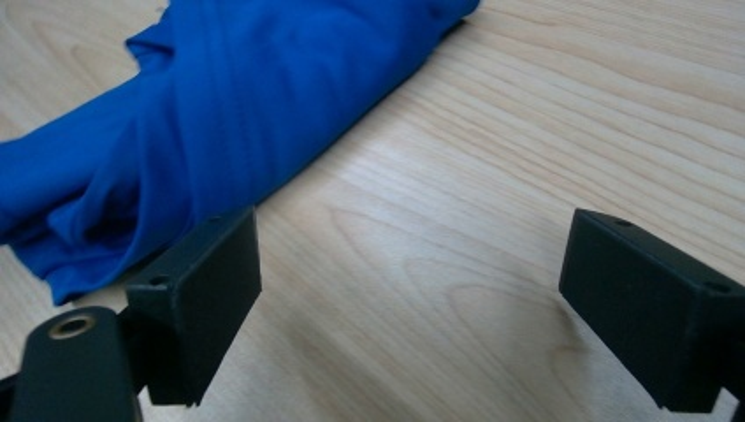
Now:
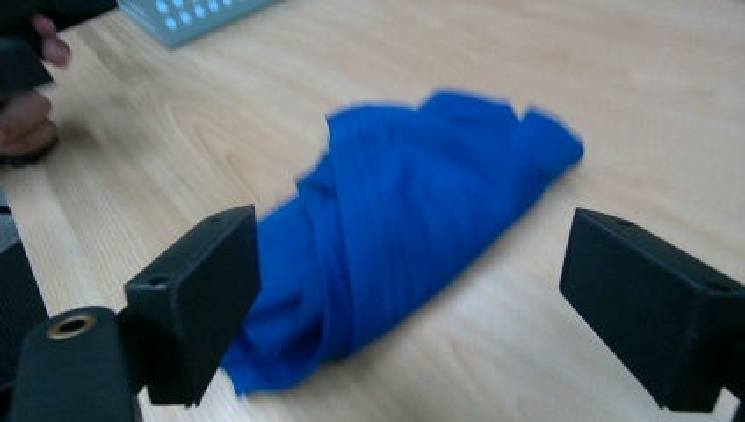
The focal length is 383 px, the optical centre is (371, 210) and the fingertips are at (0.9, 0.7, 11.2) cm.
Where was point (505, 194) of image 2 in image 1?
[396, 43]
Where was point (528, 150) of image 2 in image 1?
out of view
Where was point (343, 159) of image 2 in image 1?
[187, 11]
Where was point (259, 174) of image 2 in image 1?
[110, 64]
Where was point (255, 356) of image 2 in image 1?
[65, 249]
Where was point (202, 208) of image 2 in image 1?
[35, 110]
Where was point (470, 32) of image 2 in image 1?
out of view
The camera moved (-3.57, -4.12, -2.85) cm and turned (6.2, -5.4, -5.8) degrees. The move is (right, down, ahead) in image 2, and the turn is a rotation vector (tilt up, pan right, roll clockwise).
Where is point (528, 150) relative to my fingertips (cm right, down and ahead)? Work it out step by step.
Match in image 1: out of view, so can't triangulate
Estimated depth ≈ 18.2 cm
Right of the camera = (x - centre x) · depth / focal length = (528 - 371) · 18.2 / 383 = 7.5 cm
Down from the camera = (y - centre y) · depth / focal length = (150 - 210) · 18.2 / 383 = -2.9 cm
Offset = (right, down, depth) - fingertips = (7.5, -2.9, 18.2) - (0.9, 0.7, 11.2) = (6.6, -3.6, 7.0) cm
Between the fingers? no
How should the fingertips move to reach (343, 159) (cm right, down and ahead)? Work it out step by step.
Match in image 1: (187, 11)
Lens distortion: small
Without the rotation = (187, 11) rotated by (-6.2, 5.4, 5.8) degrees = (254, 53)
Disparity in y = 53 - 159 = -106 px
Pixels from centre = 53 - 210 = -157 px
Depth = (focal length · move down - pixels from centre · move ahead) / disparity = (383 · (-4.12) - (-157) · (-2.85)) / (-106) = (-1577.96 - 447.45) / (-106) = -2025.41 / (-106) = 19.1 cm
Right of the camera = (x - centre x) · depth / focal length = (343 - 371) · 19.1 / 383 = -1.4 cm
Down from the camera = (y - centre y) · depth / focal length = (159 - 210) · 19.1 / 383 = -2.5 cm
Offset = (right, down, depth) - fingertips = (-1.4, -2.5, 19.1) - (0.9, 0.7, 11.2) = (-2.3, -3.2, 7.9) cm
Between the fingers? no
